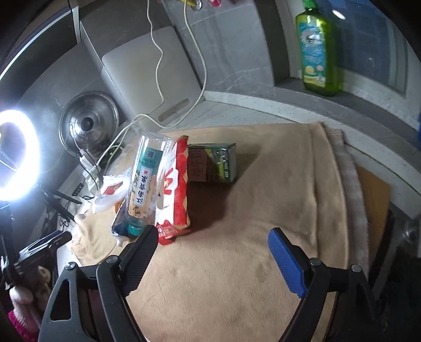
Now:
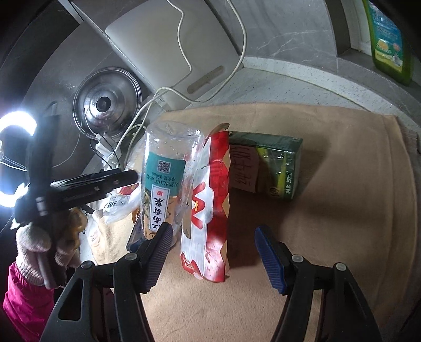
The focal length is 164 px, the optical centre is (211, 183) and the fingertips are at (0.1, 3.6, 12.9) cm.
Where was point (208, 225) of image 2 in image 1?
[175, 190]
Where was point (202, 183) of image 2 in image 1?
[171, 168]
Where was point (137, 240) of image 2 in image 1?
[121, 222]
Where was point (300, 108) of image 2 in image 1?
[242, 128]
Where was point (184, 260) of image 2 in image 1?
[157, 230]
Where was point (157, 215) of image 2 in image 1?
[141, 189]
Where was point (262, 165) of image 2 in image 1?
[208, 160]
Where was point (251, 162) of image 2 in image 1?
[201, 159]
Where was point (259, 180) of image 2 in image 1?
[208, 171]
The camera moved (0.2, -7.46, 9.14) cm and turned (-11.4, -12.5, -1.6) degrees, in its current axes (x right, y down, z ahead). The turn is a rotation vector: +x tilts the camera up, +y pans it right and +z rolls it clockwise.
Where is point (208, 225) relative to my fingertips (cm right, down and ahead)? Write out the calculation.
Match in image 1: (175, 190)
Lens distortion: small
Without the rotation = (175, 190) rotated by (11.4, 12.5, 1.6) degrees = (212, 157)
Disparity in y = 157 − 225 = -68 px
Pixels from centre = 157 − 183 = -26 px
Depth = (focal length × move down − pixels from centre × move ahead) ÷ disparity = (164 × (-7.46) − (-26) × 9.14) ÷ (-68) = (-1223.44 − (-237.64)) ÷ (-68) = -985.8 ÷ (-68) = 14.5 cm
Right of the camera = (x − centre x) × depth ÷ focal length = (208 − 211) × 14.5 ÷ 164 = -0.3 cm
Down from the camera = (y − centre y) × depth ÷ focal length = (225 − 183) × 14.5 ÷ 164 = 3.7 cm
From the fingertips = (right, down, depth) − fingertips = (-0.3, 3.7, 14.5) − (0.1, 3.6, 12.9) = (-0.4, 0.1, 1.6) cm
Between the fingers? maybe
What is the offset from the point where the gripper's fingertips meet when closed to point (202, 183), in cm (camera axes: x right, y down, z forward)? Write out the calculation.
Match in image 1: (171, 168)
Lens distortion: small
Without the rotation = (171, 168) rotated by (11.4, 12.5, 1.6) degrees = (208, 134)
Disparity in y = 134 − 183 = -49 px
Pixels from centre = 134 − 183 = -49 px
Depth = (focal length × move down − pixels from centre × move ahead) ÷ disparity = (164 × (-7.46) − (-49) × 9.14) ÷ (-49) = (-1223.44 − (-447.86)) ÷ (-49) = -775.58 ÷ (-49) = 15.8 cm
Right of the camera = (x − centre x) × depth ÷ focal length = (202 − 211) × 15.8 ÷ 164 = -0.9 cm
Down from the camera = (y − centre y) × depth ÷ focal length = (183 − 183) × 15.8 ÷ 164 = 0.0 cm
From the fingertips = (right, down, depth) − fingertips = (-0.9, 0.0, 15.8) − (0.1, 3.6, 12.9) = (-1.0, -3.6, 2.9) cm
Between the fingers? no
